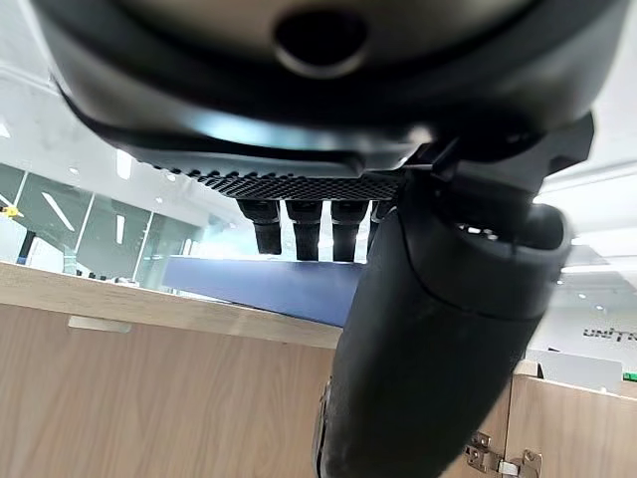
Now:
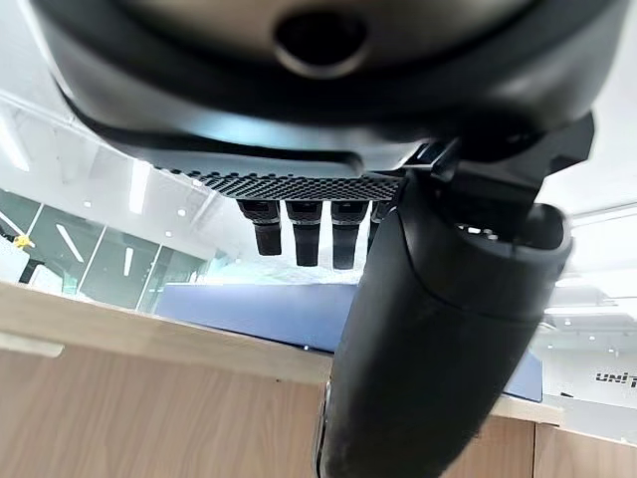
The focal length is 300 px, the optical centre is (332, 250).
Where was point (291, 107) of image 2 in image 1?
on the gripper
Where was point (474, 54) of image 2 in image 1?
on the gripper
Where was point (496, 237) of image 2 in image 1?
on the gripper
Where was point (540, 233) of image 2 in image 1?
on the gripper
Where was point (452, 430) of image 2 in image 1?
on the gripper
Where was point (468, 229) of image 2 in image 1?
on the gripper
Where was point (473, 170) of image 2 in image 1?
on the gripper
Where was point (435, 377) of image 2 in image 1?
on the gripper
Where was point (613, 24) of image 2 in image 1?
on the gripper
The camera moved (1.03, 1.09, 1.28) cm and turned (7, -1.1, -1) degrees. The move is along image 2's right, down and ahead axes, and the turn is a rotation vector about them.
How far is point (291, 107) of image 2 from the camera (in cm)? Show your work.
Same point in image 1: it moves with the camera, so can't triangulate
Depth by eye ≈ 4.7 cm
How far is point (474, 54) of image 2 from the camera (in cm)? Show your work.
Same point in image 1: it moves with the camera, so can't triangulate
Depth by eye ≈ 4.4 cm
